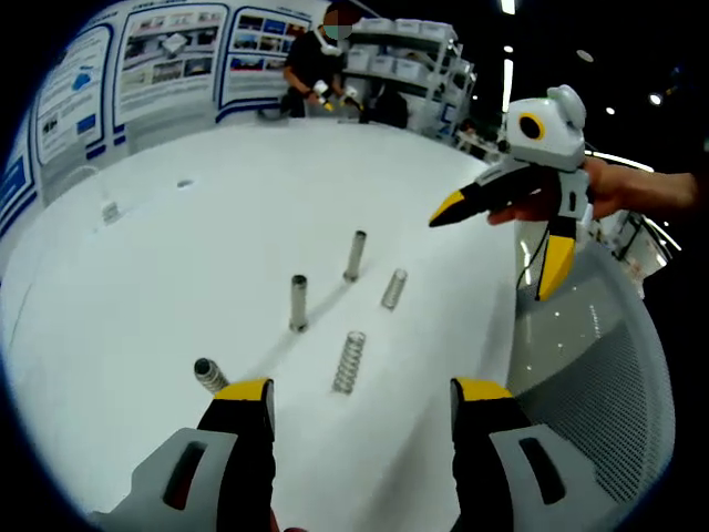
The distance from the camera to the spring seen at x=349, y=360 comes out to 18.3 cm.
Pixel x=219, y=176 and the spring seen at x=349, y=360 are 43.2 cm apart.
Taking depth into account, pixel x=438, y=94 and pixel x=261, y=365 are 327.5 cm apart.
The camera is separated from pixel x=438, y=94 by 222.0 cm.
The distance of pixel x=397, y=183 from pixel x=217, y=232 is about 40.0 cm.
